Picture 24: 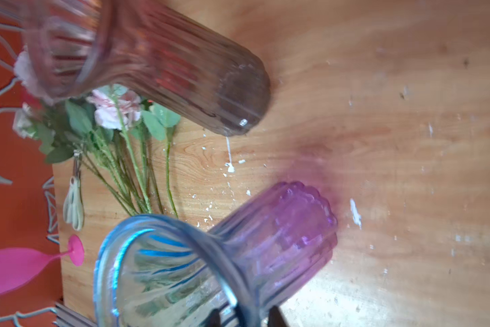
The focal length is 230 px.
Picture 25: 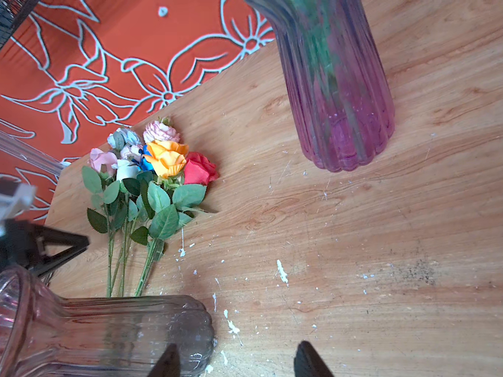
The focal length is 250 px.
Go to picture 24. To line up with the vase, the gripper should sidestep left.
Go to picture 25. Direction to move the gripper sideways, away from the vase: right.
